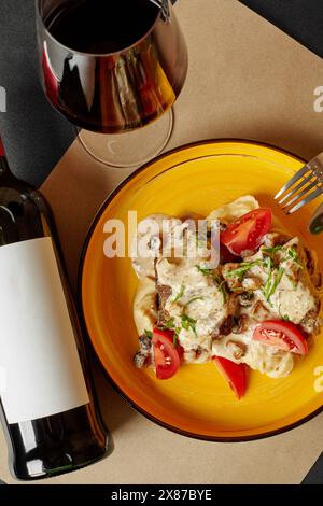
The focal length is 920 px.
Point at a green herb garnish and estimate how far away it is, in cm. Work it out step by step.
Location: (243, 269)
Endpoints: (226, 277), (263, 261)
Size in pixels = √((263 - 226)² + (277 - 261)²) = 40 px
Physical size ≈ 3.6 cm
Distance from the camera = focal length × physical size / size in pixels = 920 × 3.6 / 40 = 82.8 cm
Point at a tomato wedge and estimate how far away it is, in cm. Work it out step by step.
Location: (281, 336)
Endpoints: (256, 327), (307, 346)
Size in pixels = √((307 - 256)² + (346 - 327)²) = 54 px
Physical size ≈ 4.9 cm
Distance from the camera = focal length × physical size / size in pixels = 920 × 4.9 / 54 = 83.5 cm
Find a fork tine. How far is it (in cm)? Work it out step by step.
Location: (296, 188)
Endpoints: (279, 204), (311, 174)
Size in pixels = √((311 - 279)² + (204 - 174)²) = 44 px
Physical size ≈ 4.0 cm
Distance from the camera = focal length × physical size / size in pixels = 920 × 4.0 / 44 = 83.6 cm
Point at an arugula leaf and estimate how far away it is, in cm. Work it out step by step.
Location: (271, 282)
Endpoints: (266, 299), (280, 267)
Size in pixels = √((280 - 266)² + (299 - 267)²) = 35 px
Physical size ≈ 3.2 cm
Distance from the camera = focal length × physical size / size in pixels = 920 × 3.2 / 35 = 84.1 cm
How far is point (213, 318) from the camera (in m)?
0.82
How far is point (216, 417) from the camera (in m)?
0.87
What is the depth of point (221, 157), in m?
0.87
